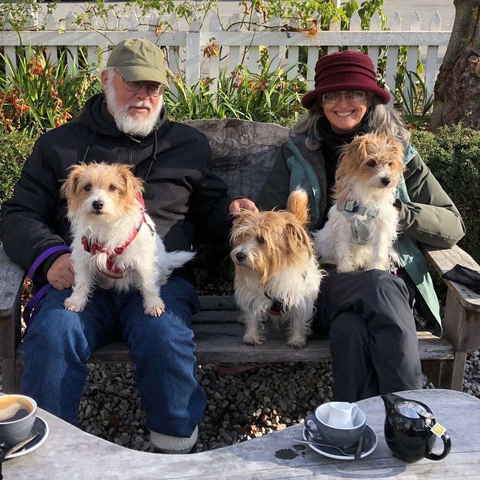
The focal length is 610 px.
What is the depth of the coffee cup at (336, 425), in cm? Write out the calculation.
Opposite edges: (313, 420), (366, 420)
Real size: about 18.0 cm
Size in the image = 366 - 313 = 53 px
Distance from the camera = focal length * real size / size in the image = 610 * 18.0 / 53 = 207.2 cm
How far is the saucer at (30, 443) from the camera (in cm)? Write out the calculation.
Opposite edges: (42, 418), (5, 460)
Real size: about 19.6 cm
Size in the image = sqrt((42 - 5)^2 + (460 - 418)^2) = 56 px
Distance from the camera = focal length * real size / size in the image = 610 * 19.6 / 56 = 213.5 cm
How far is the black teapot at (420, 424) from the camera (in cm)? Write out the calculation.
Opposite edges: (384, 436), (450, 437)
Real size: about 21.5 cm
Size in the image = sqrt((450 - 384)^2 + (437 - 436)^2) = 66 px
Distance from the camera = focal length * real size / size in the image = 610 * 21.5 / 66 = 198.7 cm
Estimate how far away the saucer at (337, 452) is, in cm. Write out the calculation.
Opposite edges: (295, 441), (377, 436)
Real size: about 28.0 cm
Size in the image = sqrt((377 - 295)^2 + (441 - 436)^2) = 82 px
Distance from the camera = focal length * real size / size in the image = 610 * 28.0 / 82 = 208.3 cm
